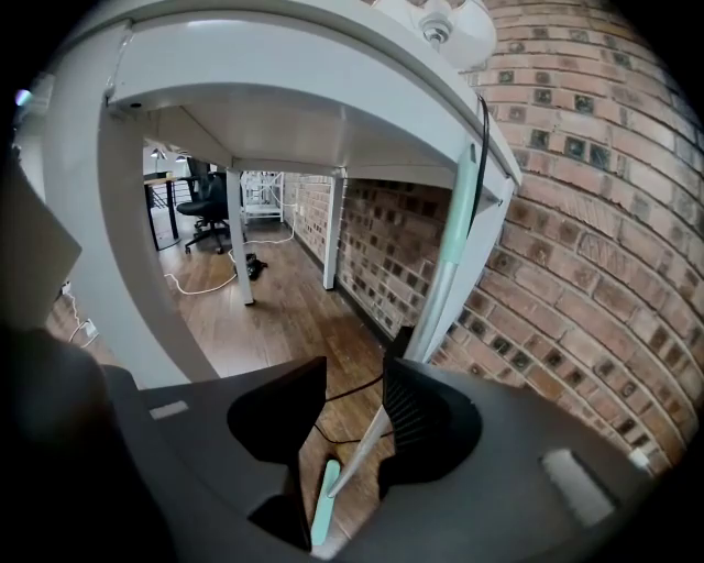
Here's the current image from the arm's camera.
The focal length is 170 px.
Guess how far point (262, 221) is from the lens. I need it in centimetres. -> It's 245.9 centimetres away.
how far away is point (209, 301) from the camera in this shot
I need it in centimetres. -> 80.0 centimetres, roughly.
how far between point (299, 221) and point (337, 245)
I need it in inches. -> 38.2 inches
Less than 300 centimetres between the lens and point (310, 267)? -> yes
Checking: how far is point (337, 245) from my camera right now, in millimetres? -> About 980 millimetres from the camera.
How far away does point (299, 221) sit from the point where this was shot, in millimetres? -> Looks like 1711 millimetres.
